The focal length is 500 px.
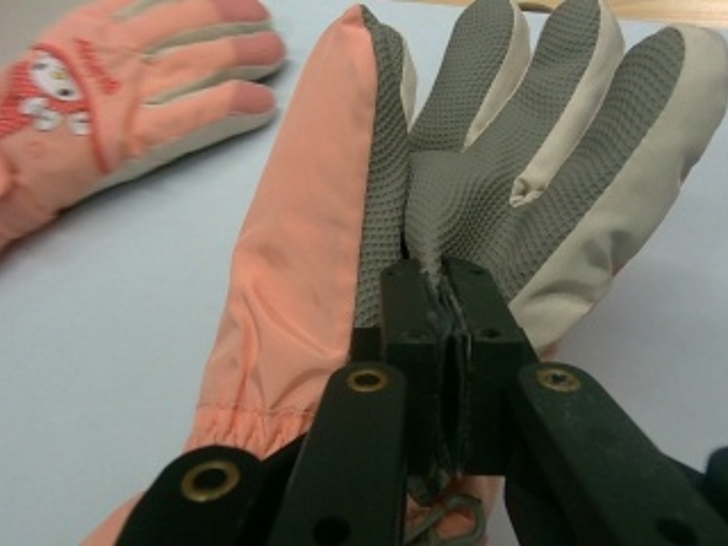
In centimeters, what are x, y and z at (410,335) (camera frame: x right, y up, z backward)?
(0.7, -1.0, -7.8)

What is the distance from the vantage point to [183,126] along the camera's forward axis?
0.755ft

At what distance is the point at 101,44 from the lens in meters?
0.240

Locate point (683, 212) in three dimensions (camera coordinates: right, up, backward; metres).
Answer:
(0.118, 0.022, -0.176)

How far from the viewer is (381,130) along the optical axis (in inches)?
4.19

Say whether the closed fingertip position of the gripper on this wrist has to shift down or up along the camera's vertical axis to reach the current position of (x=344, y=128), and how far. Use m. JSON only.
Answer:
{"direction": "up", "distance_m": 0.038}

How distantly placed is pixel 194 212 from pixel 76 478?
116 millimetres

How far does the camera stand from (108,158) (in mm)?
228

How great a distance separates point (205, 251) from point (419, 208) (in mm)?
135

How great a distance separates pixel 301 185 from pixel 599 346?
0.113 meters

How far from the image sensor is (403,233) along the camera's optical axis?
0.114 metres

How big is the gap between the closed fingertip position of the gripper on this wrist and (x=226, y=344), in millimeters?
51

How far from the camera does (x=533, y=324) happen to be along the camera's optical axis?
0.098 metres

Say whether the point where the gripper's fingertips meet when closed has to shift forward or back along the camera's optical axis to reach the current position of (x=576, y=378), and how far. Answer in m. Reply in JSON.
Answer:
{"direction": "back", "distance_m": 0.042}

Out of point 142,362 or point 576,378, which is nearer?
point 576,378

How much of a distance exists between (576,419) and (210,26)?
0.263 meters

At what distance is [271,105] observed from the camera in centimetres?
24.3

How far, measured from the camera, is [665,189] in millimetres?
89

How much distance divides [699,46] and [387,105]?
0.192ft

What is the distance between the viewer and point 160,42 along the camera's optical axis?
0.246m

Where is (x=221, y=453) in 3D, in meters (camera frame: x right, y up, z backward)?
(-0.017, -0.022, -0.061)

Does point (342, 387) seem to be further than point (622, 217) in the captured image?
No

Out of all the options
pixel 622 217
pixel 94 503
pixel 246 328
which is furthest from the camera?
pixel 94 503

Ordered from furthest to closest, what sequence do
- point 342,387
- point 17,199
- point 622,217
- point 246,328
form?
point 17,199
point 246,328
point 622,217
point 342,387

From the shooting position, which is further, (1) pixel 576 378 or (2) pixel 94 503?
(2) pixel 94 503

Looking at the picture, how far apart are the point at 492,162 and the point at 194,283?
5.65 inches

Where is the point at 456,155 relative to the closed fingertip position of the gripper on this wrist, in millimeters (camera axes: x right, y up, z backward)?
(8, 35, -10)
